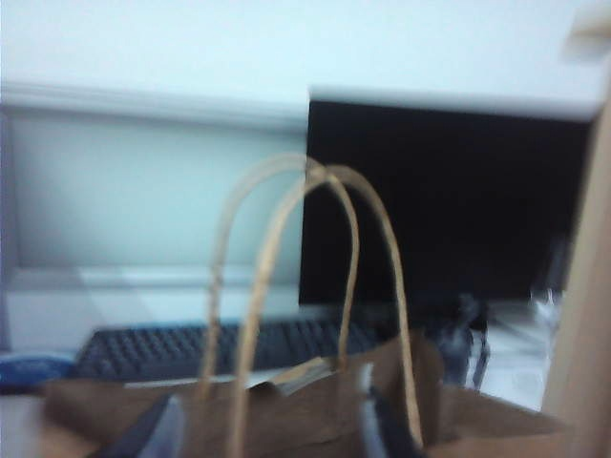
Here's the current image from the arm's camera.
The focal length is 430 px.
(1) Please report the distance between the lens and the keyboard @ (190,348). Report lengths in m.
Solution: Approx. 0.659 m
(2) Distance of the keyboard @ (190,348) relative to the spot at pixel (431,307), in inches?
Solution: Approx. 16.0 in
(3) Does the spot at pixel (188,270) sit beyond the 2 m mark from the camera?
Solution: Nope
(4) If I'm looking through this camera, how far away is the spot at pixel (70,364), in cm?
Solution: Approx. 65.1 cm
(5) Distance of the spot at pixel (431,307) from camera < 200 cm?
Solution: Yep
